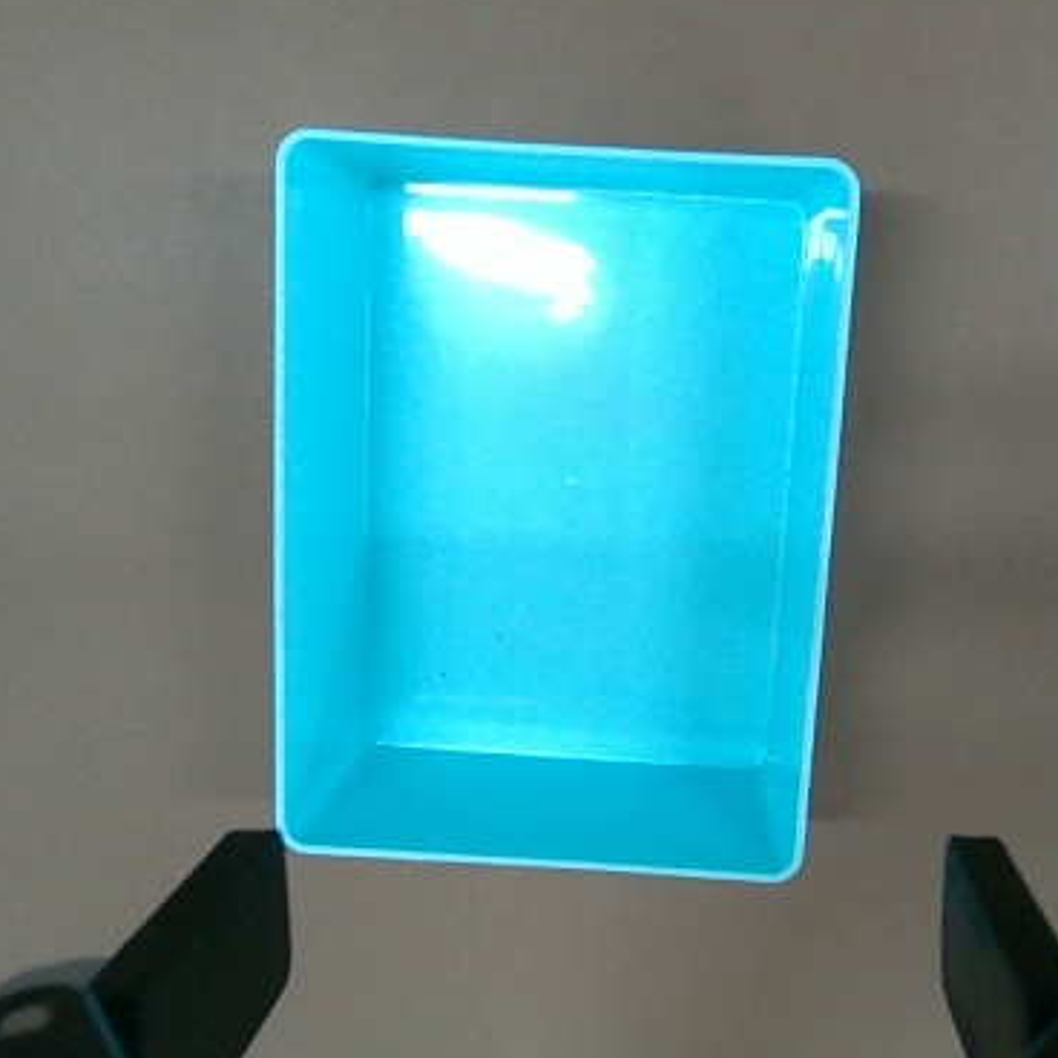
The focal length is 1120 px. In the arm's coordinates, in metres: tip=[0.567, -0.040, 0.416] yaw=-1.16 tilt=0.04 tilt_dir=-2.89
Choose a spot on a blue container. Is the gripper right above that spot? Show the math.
Blue container: at (564, 363)
Spot straight below the gripper: (670, 494)
Offset right in the image ≈ -0.052 m
Offset up in the image ≈ 0.069 m
Image right, in the arm's axes = (cos(yaw), sin(yaw)) = (cos(-1.16), sin(-1.16)) = (0.399, -0.917)
Image up, in the arm's axes = (-sin(yaw), cos(yaw)) = (0.917, 0.399)
Move = offset right · image right + offset up · image up = -0.052 · (0.399, -0.917) + 0.069 · (0.917, 0.399) = (0.043, 0.075) m
New position = tip + move = (0.567, -0.040) + (0.043, 0.075) = (0.610, 0.035) m
Length of the move = √(0.043² + 0.075²) = 0.086 m
Lined up (within 0.02 m)? 0.086 ≥ 0.02, so no
